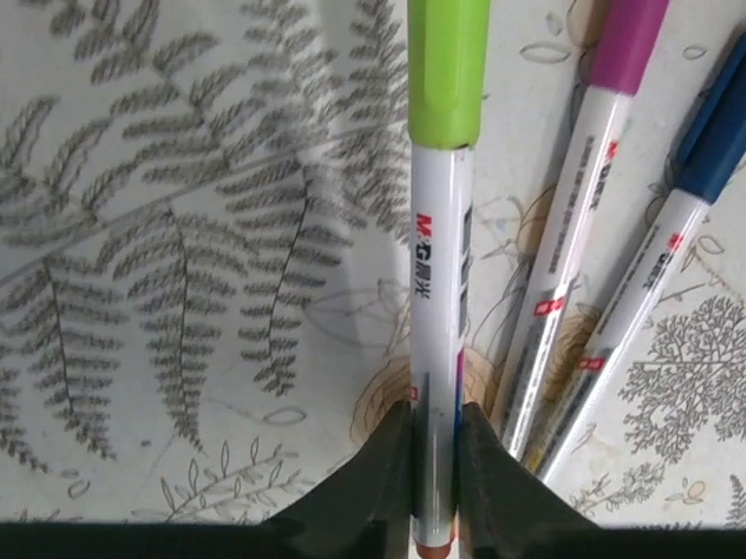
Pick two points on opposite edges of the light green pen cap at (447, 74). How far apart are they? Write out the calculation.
Actual size ≈ 1.0 cm
Opposite edges: (408, 74), (482, 74)
Size in the image = 482 - 408 = 74 px
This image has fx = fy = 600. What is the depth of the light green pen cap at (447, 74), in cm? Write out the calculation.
Depth = focal length · actual size / size in the image = 600 · 1.0 / 74 = 8.1 cm
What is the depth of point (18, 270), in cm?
10.6
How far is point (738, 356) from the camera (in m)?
0.188
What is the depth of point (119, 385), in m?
0.122
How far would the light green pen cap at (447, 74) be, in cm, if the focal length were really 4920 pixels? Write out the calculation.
Depth = focal length · actual size / size in the image = 4920 · 1.0 / 74 = 66.5 cm
